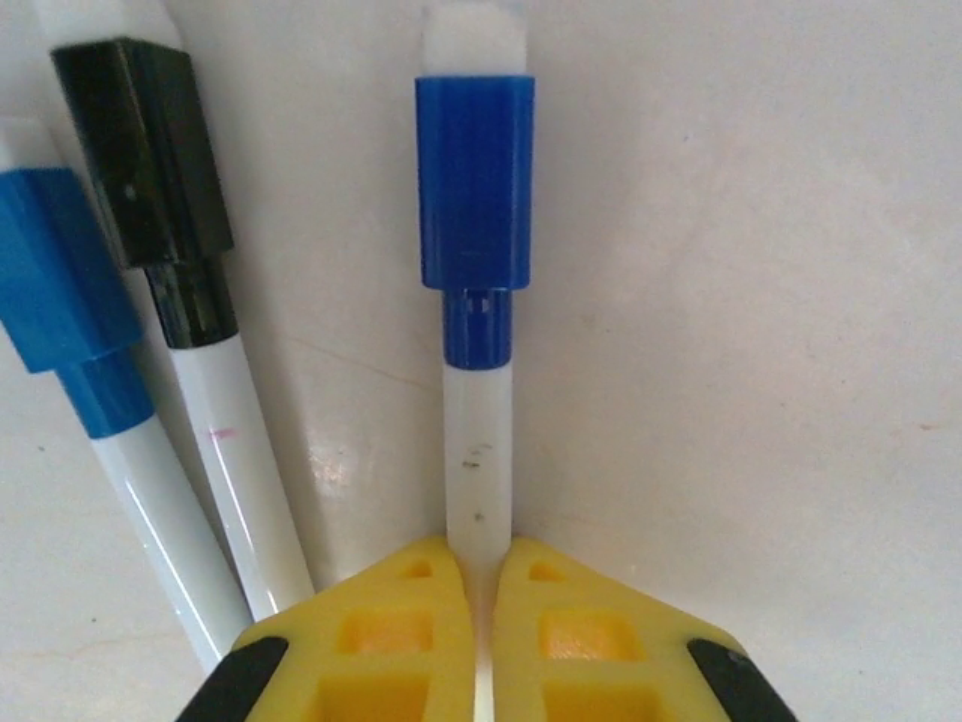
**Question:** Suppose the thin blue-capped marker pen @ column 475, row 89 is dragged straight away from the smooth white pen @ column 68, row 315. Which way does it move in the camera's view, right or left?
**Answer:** Right

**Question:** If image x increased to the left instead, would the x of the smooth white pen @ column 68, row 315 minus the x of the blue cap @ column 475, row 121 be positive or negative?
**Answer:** Positive

